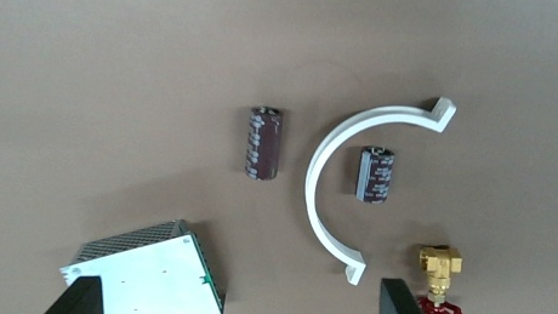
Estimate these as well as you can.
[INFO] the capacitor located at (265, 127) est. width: 1 inch.
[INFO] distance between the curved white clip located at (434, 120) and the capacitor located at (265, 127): 6 inches.
